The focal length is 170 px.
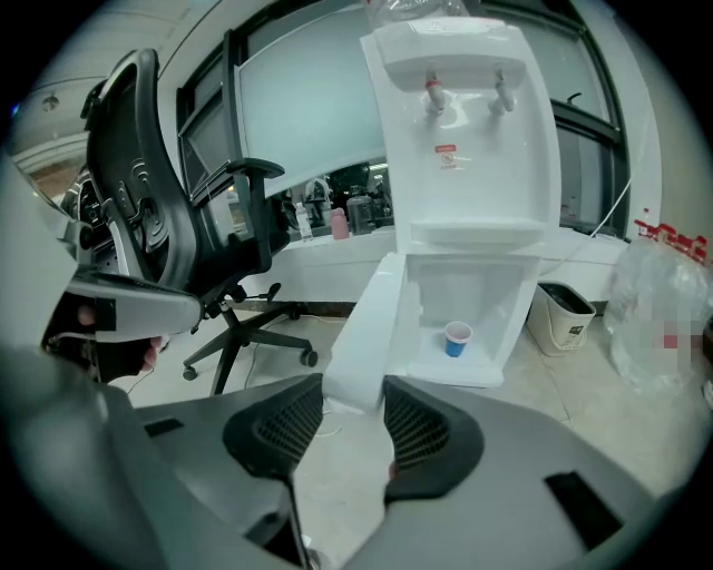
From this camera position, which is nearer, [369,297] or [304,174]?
[369,297]

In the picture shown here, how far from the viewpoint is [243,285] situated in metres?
0.981

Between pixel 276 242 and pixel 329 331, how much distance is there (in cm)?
44.4

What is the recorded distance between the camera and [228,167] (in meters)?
0.313

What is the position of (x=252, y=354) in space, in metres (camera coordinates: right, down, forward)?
(-0.481, 0.297, 0.672)

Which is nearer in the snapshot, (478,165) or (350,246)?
(478,165)

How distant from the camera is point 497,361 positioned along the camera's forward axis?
35.2 cm

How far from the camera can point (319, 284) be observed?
78.3 cm

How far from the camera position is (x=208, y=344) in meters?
0.562

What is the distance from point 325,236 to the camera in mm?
907

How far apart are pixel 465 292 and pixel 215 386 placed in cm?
85.0

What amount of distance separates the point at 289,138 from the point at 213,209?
1.188 metres

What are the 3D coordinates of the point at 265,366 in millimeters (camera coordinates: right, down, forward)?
(-369, 311, 596)

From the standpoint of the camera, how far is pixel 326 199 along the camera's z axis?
1048mm

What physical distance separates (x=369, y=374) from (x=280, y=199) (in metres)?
1.349

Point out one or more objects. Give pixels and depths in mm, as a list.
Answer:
- blue cup (457, 338): 407 mm

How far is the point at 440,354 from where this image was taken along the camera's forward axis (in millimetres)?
436

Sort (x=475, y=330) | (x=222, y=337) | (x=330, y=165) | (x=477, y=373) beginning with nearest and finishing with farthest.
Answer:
(x=477, y=373), (x=475, y=330), (x=222, y=337), (x=330, y=165)
